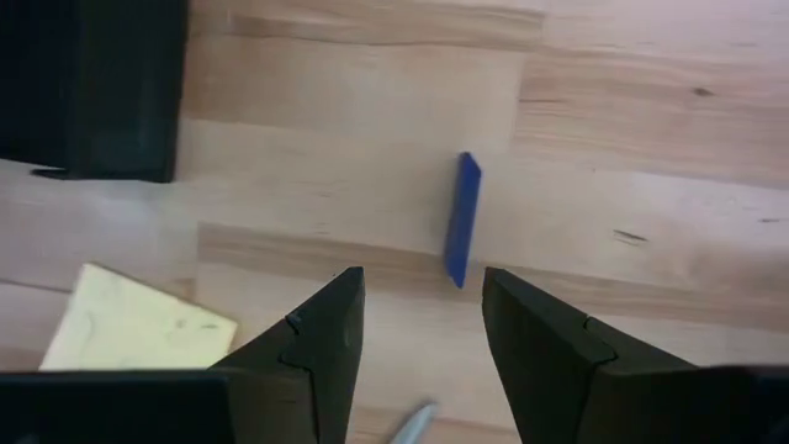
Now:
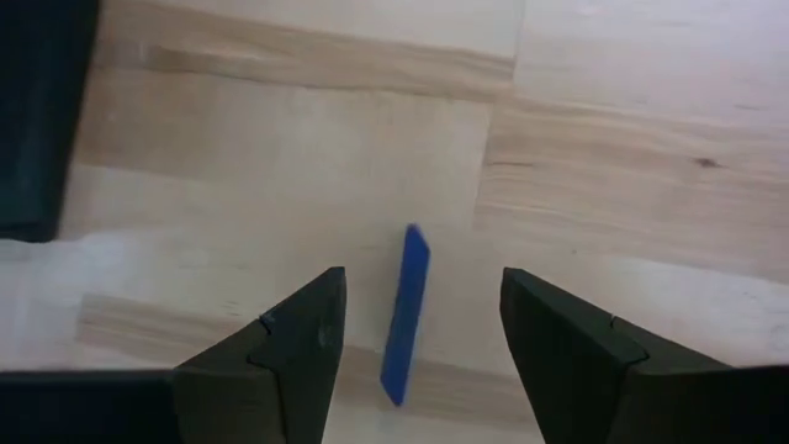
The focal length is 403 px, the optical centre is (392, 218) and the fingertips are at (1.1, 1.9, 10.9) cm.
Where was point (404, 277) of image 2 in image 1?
[459, 193]
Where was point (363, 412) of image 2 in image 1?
[426, 301]
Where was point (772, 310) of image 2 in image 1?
[750, 208]
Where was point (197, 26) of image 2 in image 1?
out of view
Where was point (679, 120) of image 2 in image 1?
[682, 58]
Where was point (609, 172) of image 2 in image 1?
[622, 103]
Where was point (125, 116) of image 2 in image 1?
[220, 77]
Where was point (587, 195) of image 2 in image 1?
[604, 123]
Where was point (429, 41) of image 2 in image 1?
[471, 0]
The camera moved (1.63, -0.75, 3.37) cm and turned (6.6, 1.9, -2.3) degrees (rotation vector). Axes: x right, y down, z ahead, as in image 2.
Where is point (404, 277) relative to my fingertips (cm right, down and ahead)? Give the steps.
Same point in image 1: (459, 193)
Lens distortion: small
Corrected for the turn = (459, 193) rotated by (-6.6, -1.9, 2.3) degrees = (445, 242)
Parallax in x = 445 - 404 = 41 px
Pixels from centre = 445 - 392 = 53 px
Depth = (focal length * move right - pixels from centre * move ahead) / parallax = (403 * 1.63 - 53 * 3.37) / 41 = (656.89 - 178.61) / 41 = 478.28 / 41 = 11.7 cm
Right of the camera = (x - centre x) * depth / focal length = (404 - 392) * 11.7 / 403 = 0.3 cm
Down from the camera = (y - centre y) * depth / focal length = (277 - 218) * 11.7 / 403 = 1.7 cm
From the fingertips = (right, down, depth) - fingertips = (0.3, 1.7, 11.7) - (1.1, 1.9, 10.9) = (-0.8, -0.2, 0.8) cm
Would the fingertips close on that exact spot? maybe
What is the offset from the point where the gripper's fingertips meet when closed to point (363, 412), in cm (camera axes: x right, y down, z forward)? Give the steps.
Same point in image 1: (426, 301)
Lens distortion: small
Corrected for the turn = (426, 301) rotated by (-6.6, -1.9, 2.3) degrees = (409, 352)
Parallax in y = 352 - 412 = -60 px
Pixels from centre = 352 - 218 = 134 px
Depth = (focal length * move down - pixels from centre * move ahead) / parallax = (403 * (-0.75) - 134 * 3.37) / (-60) = (-302.25 - 451.58) / (-60) = -753.83 / (-60) = 12.6 cm
Right of the camera = (x - centre x) * depth / focal length = (363 - 392) * 12.6 / 403 = -0.9 cm
Down from the camera = (y - centre y) * depth / focal length = (412 - 218) * 12.6 / 403 = 6.1 cm
From the fingertips = (right, down, depth) - fingertips = (-0.9, 6.1, 12.6) - (1.1, 1.9, 10.9) = (-2.0, 4.2, 1.7) cm
Would the fingertips close on that exact spot? no
